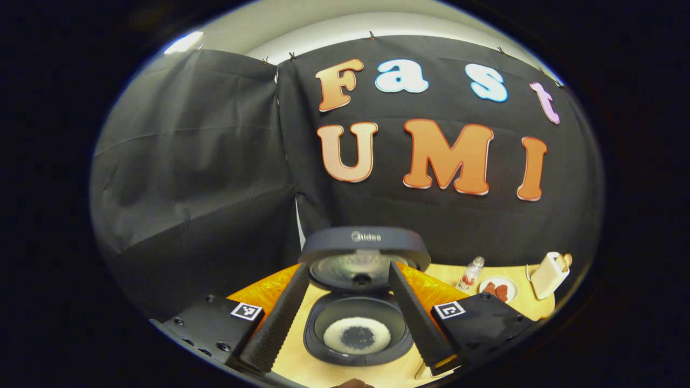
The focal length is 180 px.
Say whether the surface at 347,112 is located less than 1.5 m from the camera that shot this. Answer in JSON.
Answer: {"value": true}
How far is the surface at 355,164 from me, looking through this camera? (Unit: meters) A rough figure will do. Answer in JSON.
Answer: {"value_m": 0.85}
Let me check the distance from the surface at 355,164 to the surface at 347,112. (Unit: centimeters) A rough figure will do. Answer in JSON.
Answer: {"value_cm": 31}
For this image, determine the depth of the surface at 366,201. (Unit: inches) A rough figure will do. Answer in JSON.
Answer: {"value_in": 34}
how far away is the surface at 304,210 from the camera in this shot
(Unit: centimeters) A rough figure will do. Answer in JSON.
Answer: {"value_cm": 117}
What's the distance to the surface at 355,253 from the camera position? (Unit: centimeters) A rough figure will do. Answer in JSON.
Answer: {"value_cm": 22}
